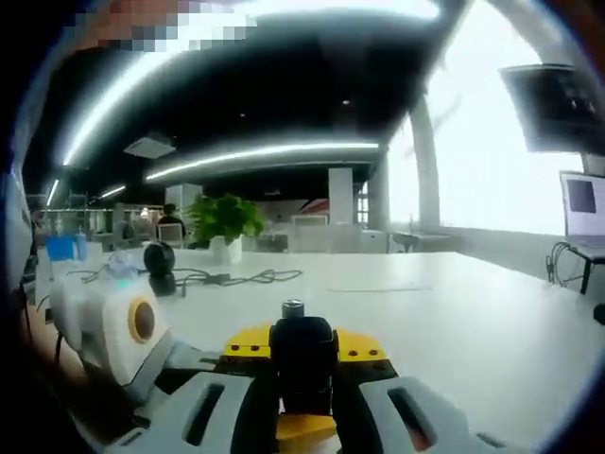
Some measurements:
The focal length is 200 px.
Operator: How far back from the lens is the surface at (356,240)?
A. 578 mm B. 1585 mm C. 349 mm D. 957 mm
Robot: B.
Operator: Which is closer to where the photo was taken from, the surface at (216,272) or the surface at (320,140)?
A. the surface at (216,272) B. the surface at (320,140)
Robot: A.
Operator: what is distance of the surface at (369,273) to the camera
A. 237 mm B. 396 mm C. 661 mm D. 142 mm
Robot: C.
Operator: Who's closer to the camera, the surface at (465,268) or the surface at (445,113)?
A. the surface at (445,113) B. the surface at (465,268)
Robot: B.
